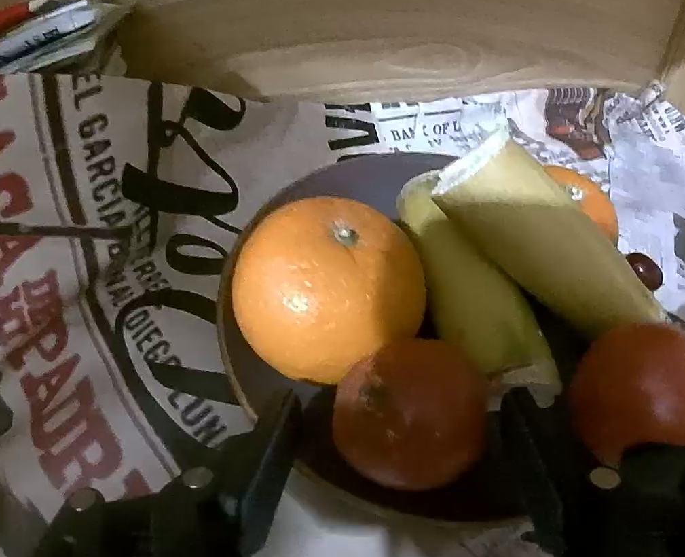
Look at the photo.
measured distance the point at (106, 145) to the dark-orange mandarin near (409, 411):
6.0in
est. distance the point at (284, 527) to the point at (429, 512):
2.0in
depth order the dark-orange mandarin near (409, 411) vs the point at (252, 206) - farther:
the point at (252, 206)
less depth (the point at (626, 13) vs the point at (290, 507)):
the point at (290, 507)
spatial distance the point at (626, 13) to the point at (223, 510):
18.3in
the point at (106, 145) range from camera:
5.8in
